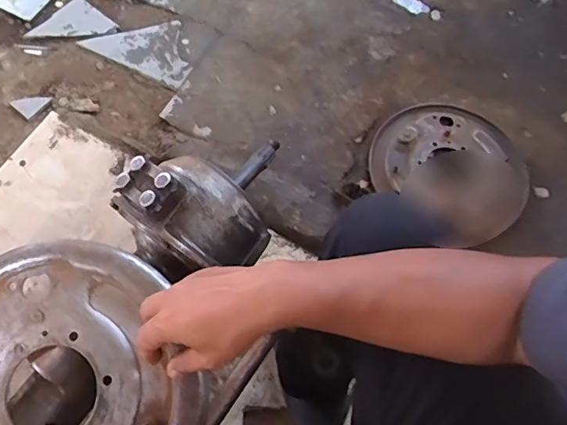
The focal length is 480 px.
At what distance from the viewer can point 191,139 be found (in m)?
0.952

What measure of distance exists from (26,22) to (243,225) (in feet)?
2.926

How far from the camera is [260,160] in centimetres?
70.8

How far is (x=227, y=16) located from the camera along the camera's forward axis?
110.6 cm

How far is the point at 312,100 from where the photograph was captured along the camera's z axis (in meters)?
1.027

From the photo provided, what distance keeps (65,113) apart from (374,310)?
86.0cm

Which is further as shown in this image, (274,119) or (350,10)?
(350,10)

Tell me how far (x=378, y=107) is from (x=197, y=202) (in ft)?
2.018

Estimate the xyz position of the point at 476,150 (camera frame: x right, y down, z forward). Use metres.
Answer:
(0.378, -0.122, 0.964)

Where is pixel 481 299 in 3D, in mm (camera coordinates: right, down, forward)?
(148, 65, 369)

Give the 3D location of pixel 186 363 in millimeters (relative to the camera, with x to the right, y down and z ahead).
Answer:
(-83, 129, 405)

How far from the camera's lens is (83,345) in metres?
0.476

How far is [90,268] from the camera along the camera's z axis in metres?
0.490

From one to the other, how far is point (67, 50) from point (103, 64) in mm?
96

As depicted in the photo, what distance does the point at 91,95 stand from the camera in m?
1.020

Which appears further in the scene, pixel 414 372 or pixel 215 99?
pixel 215 99

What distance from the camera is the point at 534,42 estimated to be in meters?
1.105

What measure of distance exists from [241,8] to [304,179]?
46.9 centimetres

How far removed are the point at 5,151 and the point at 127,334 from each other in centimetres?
68.1

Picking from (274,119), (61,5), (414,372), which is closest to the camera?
(414,372)

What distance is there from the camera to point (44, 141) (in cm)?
95.9

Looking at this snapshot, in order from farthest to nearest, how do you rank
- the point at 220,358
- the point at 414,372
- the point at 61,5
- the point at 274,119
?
the point at 61,5 → the point at 274,119 → the point at 414,372 → the point at 220,358
